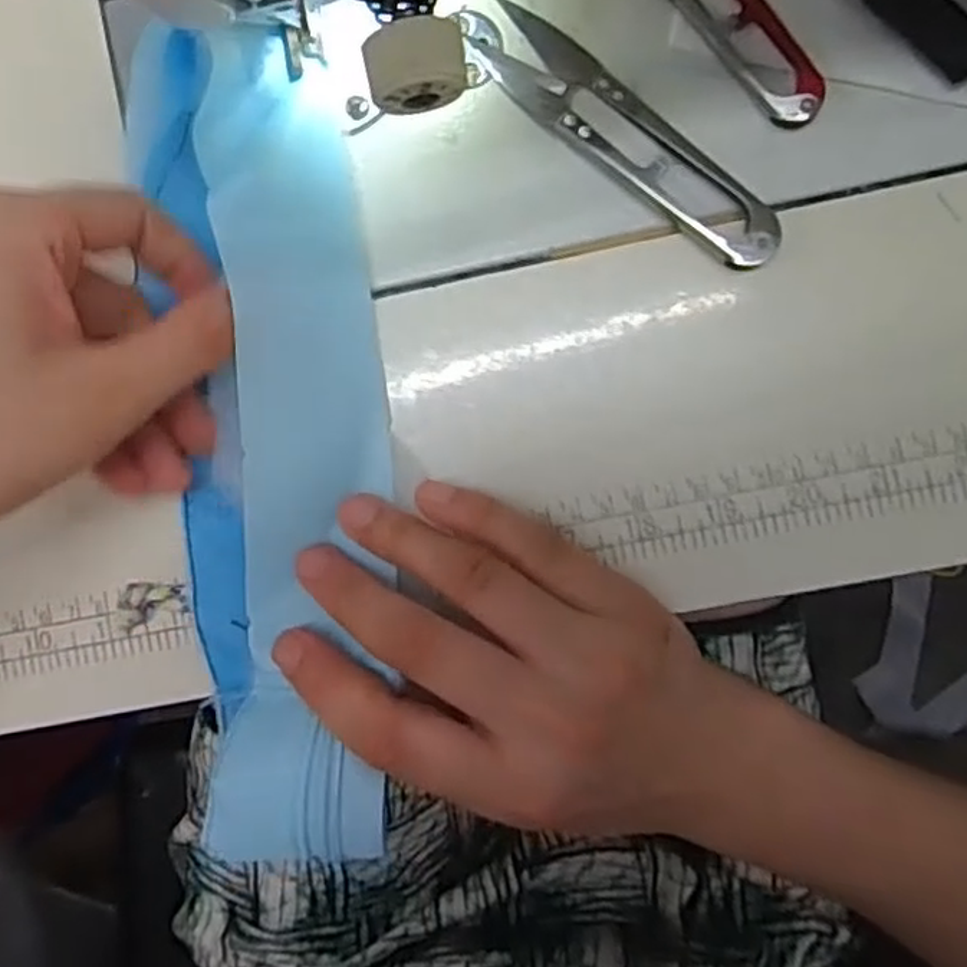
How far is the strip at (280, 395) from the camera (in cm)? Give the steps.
Endpoints: (237, 24), (329, 863)
Physical size: about 26.0 cm
Size in pixels = sqrt((329 - 237)^2 + (863 - 24)^2) = 844 px
Focal length: about 890 px
Distance = focal length * physical size / size in pixels = 890 * 26.0 / 844 = 27.4 cm
